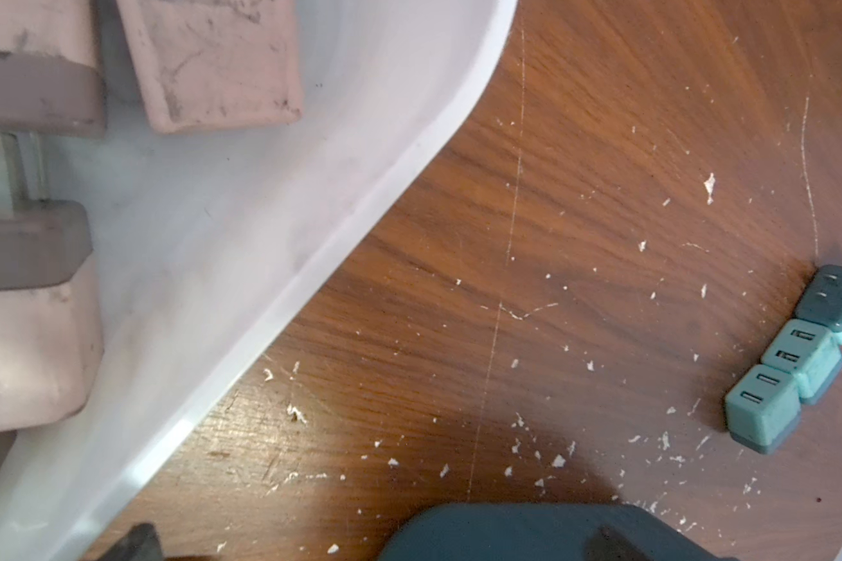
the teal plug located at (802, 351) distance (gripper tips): 365 millimeters
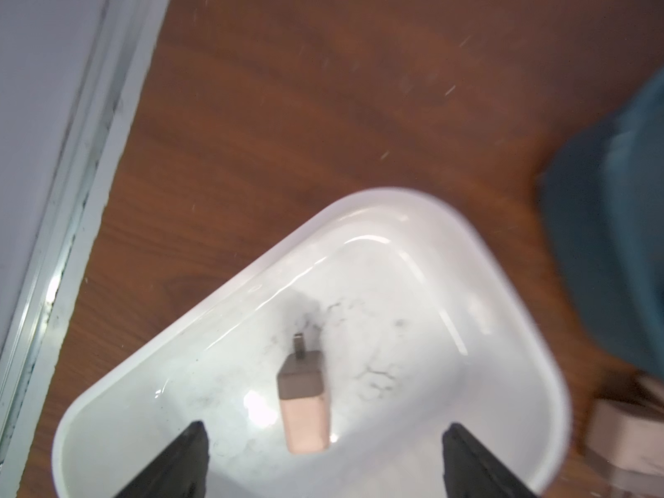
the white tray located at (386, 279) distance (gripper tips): 112 millimeters
